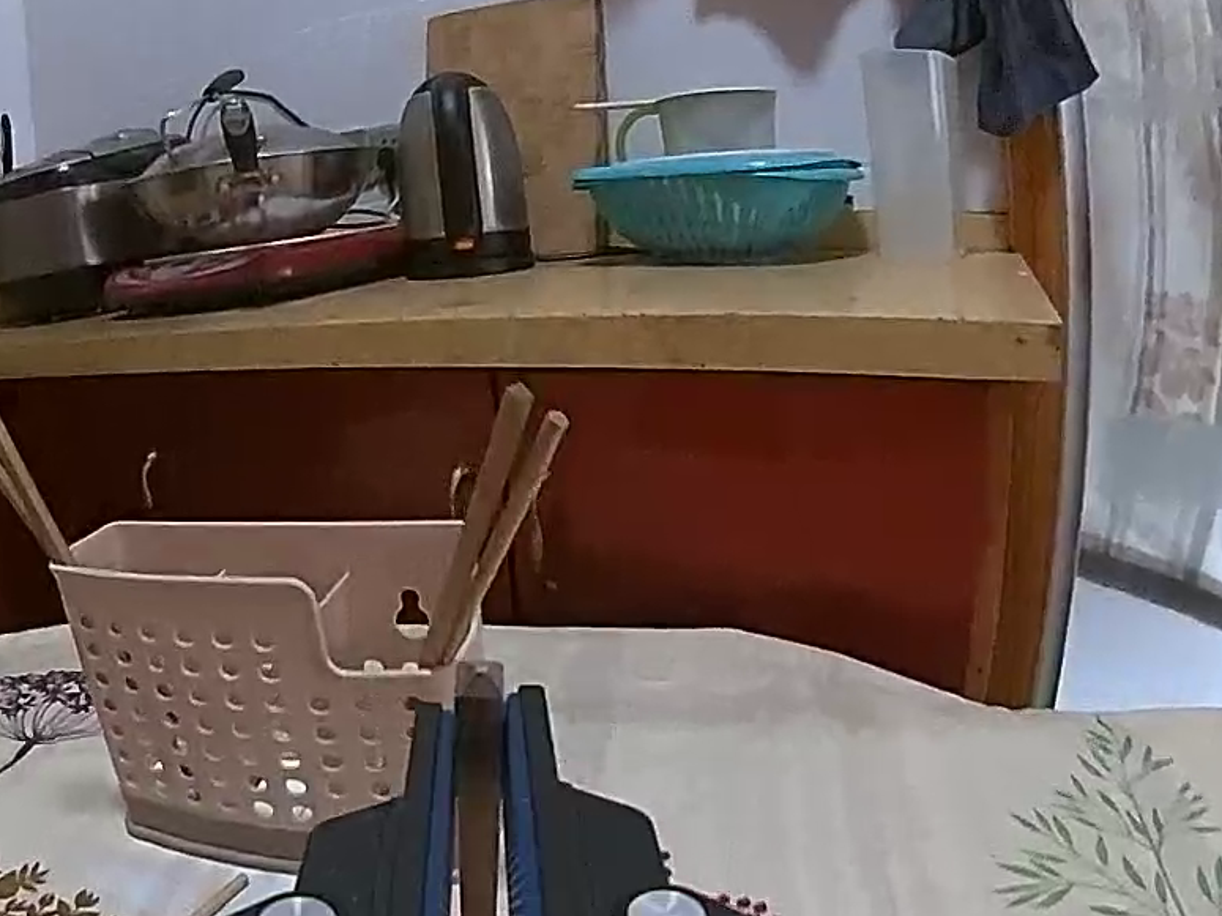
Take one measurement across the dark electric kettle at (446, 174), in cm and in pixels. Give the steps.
True size ≈ 13.6 cm
Edge pixels: (398, 179), (520, 167)
Size in pixels = √((520 − 398)² + (179 − 167)²) = 123 px
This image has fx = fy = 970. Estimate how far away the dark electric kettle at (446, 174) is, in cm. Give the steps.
Depth = focal length × true size / size in pixels = 970 × 13.6 / 123 = 107.3 cm
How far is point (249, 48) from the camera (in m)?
1.40
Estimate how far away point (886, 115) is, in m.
0.82
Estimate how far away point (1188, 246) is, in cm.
102.6
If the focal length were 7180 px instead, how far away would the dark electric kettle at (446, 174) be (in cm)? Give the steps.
Depth = focal length × true size / size in pixels = 7180 × 13.6 / 123 = 793.9 cm
